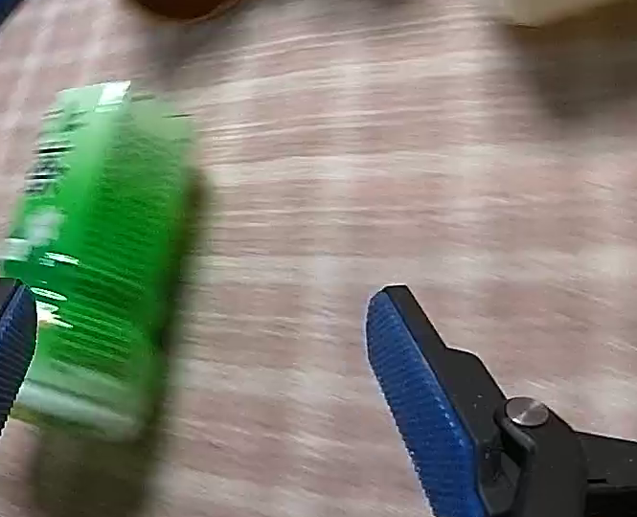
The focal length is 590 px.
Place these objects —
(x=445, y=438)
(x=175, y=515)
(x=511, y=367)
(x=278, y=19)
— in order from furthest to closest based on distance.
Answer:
1. (x=278, y=19)
2. (x=175, y=515)
3. (x=511, y=367)
4. (x=445, y=438)

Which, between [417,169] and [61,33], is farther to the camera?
[61,33]

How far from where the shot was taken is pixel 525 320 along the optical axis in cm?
17.7

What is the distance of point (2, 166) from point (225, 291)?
16.2cm

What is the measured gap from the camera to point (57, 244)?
0.568 feet

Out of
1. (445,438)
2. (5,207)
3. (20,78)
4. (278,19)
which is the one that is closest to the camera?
(445,438)

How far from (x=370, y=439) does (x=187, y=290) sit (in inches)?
3.54

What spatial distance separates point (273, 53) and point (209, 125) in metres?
0.042

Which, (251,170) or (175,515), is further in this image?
(251,170)

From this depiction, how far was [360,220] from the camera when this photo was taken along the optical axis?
0.677 ft

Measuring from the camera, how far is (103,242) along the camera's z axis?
0.599 ft

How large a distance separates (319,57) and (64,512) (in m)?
0.214

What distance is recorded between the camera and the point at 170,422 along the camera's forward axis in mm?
206

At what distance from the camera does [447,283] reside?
189 mm

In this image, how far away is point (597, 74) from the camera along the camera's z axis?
190 mm

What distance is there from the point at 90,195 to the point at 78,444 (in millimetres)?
106

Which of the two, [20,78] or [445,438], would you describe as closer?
[445,438]

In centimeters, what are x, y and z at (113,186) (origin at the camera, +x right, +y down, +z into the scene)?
(-6.8, -2.3, 18.7)

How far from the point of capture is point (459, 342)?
0.597ft

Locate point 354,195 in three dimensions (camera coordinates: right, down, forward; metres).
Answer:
(0.013, -0.022, 0.210)

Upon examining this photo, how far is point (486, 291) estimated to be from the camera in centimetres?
18.4

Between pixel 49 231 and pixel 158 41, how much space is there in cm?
13.9

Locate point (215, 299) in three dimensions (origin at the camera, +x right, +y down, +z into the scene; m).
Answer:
(-0.038, 0.015, 0.216)
